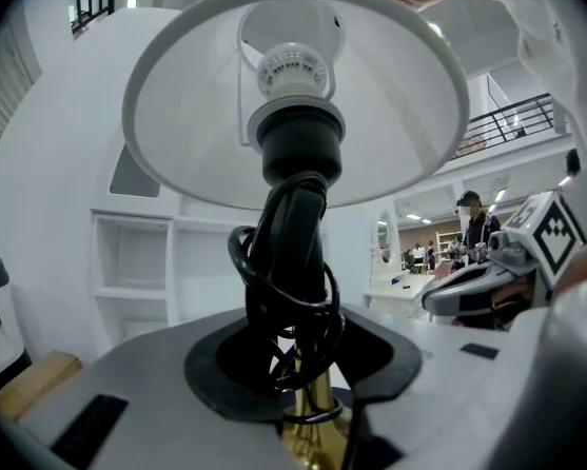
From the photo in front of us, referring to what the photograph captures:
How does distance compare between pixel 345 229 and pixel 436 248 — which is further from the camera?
pixel 436 248

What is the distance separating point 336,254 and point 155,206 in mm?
1164

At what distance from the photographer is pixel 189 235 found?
69.5 cm

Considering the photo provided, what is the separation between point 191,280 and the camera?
0.682 m

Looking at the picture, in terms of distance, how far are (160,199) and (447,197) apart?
576.6 centimetres

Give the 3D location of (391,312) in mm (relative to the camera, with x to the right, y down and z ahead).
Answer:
(858, 700, 1205)

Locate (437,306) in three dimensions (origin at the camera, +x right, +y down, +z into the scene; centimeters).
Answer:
(15.7, 8.1, 13.0)

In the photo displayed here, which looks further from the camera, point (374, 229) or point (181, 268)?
point (374, 229)

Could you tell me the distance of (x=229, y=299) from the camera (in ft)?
2.516

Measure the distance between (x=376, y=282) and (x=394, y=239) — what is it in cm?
88.6

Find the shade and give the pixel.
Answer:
(196, 136)

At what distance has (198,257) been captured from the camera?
0.712 m

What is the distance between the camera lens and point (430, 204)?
3920 millimetres

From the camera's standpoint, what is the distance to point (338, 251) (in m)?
1.257

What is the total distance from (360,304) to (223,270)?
49.74 inches

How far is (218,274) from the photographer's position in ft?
2.483

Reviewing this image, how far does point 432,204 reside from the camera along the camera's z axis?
389.7 centimetres

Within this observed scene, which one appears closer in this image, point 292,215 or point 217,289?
point 292,215
